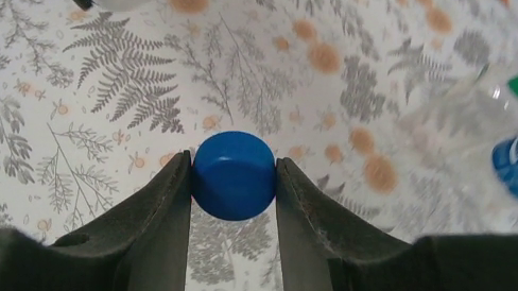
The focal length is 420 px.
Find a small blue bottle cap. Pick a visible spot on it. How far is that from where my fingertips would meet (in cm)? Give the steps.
Where the fingertips would meet: pixel (234, 165), depth ~ 14.9 cm
Small blue bottle cap: pixel (234, 166), depth ~ 13.6 cm
Forward = object depth - fingertip depth = 13.6 - 14.9 = -1.3 cm
Right of the fingertips ~ 0.0 cm
Down from the fingertips ~ -0.1 cm
Distance = sqrt(forward**2 + right**2 + down**2) = sqrt((-1.3)**2 + 0.0**2 + (-0.1)**2) = 1.3 cm
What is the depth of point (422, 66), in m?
0.526
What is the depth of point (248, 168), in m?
0.137
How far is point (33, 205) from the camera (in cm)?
35.8
